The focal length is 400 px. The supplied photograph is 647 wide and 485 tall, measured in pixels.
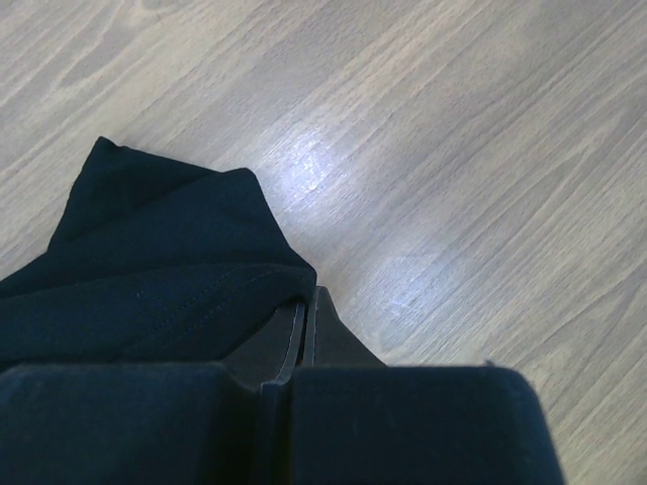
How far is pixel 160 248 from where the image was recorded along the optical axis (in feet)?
0.63

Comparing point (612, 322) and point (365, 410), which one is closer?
point (365, 410)

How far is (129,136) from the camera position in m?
0.20

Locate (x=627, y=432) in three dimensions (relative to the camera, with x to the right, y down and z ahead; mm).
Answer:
(176, 110, 229)

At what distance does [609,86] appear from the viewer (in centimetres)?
22.6

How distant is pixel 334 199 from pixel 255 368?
0.14 meters

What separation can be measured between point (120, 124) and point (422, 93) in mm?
159

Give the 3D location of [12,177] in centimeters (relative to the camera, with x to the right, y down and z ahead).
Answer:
(-15.7, -3.4, 19.7)

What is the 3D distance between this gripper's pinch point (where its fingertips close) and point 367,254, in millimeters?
72

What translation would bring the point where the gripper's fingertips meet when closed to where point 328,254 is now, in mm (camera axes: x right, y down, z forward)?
(7, -15, 63)

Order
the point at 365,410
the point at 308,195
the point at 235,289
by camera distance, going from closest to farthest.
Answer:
the point at 365,410 → the point at 235,289 → the point at 308,195

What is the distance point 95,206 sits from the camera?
19.0cm

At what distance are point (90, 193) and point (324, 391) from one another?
0.20 meters

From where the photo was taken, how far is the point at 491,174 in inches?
8.65

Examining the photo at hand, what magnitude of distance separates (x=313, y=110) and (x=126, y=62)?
99 mm

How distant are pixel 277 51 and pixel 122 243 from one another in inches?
4.95

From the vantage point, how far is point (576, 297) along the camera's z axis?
0.23m

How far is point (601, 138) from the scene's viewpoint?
22.6cm

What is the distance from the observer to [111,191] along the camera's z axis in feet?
0.62

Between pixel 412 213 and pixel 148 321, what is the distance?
145 millimetres

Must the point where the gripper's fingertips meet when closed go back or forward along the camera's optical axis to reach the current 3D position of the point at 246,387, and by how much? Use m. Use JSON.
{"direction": "back", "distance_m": 0.108}

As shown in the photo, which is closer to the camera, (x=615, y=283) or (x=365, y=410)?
(x=365, y=410)

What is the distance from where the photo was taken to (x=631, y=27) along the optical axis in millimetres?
227

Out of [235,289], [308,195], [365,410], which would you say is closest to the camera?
[365,410]

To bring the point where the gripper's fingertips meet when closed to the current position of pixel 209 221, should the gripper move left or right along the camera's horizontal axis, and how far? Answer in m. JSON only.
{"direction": "left", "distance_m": 0.051}

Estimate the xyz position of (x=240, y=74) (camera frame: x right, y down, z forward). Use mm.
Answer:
(-45, -89, 206)
